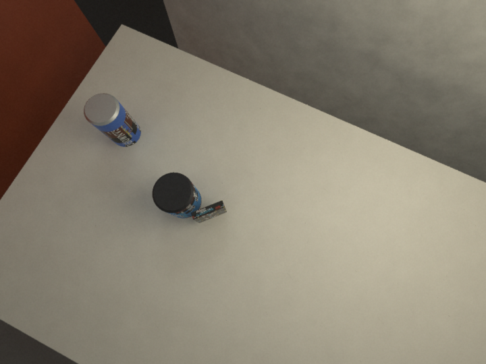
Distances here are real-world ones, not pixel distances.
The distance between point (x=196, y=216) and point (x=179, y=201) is 0.05 m.
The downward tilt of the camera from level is 77°.
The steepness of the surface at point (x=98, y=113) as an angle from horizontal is 0°.
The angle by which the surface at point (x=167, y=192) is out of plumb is 90°.
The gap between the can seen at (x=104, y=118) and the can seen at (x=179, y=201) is 0.14 m.
